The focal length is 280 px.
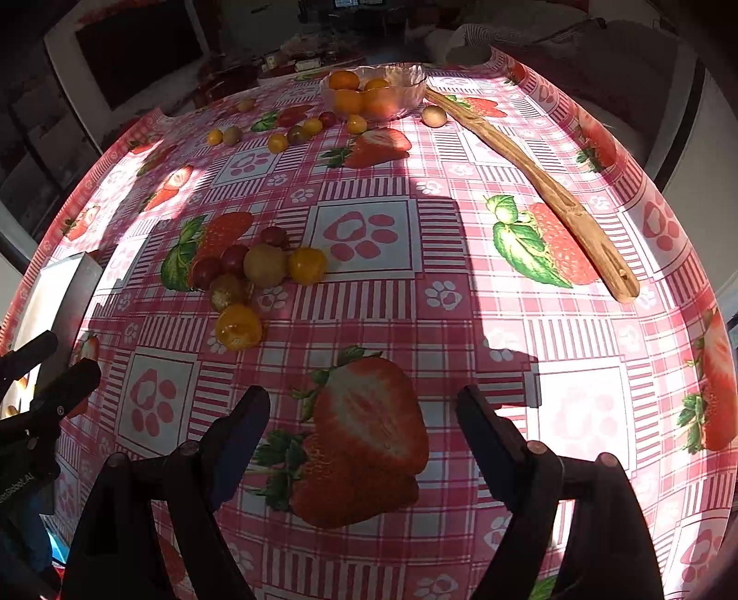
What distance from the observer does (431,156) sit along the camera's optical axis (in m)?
0.21

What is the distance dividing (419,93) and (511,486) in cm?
32.4

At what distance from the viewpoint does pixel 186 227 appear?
0.701 feet

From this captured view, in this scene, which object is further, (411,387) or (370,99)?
(370,99)

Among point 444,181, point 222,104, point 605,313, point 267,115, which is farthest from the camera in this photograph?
point 222,104

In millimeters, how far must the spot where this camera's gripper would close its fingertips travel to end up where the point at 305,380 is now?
30

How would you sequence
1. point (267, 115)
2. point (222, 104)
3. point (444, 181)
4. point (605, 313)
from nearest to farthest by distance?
point (605, 313), point (444, 181), point (267, 115), point (222, 104)

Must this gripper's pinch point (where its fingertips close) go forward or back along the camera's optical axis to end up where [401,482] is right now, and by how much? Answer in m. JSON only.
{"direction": "back", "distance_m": 0.022}

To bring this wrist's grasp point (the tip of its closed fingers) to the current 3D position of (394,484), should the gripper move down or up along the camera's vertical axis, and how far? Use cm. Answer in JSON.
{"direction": "down", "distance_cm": 3.7}

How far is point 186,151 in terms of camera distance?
31.7cm

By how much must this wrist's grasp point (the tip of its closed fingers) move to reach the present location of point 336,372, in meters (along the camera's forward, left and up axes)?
(0.006, 0.014, 0.009)

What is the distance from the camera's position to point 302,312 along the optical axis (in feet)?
0.51

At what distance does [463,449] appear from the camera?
0.11 metres

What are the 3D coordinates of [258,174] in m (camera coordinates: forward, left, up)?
(0.233, 0.098, 0.134)

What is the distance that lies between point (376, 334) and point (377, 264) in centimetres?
4.4

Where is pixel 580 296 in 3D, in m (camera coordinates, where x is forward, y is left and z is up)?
(0.135, -0.133, 0.012)

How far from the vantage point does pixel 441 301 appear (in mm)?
146

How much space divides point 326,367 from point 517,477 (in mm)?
100

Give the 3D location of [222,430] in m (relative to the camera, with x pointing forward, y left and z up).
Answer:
(0.078, 0.045, -0.037)

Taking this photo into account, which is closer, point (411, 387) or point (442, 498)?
point (442, 498)

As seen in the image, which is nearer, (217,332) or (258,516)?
(258,516)

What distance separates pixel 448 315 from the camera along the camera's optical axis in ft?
0.47

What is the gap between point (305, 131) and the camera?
0.792 feet

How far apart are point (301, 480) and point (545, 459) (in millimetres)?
101

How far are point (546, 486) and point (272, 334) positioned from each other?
0.466ft

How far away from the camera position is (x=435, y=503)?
0.10m

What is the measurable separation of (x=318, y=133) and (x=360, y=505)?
31.8 centimetres
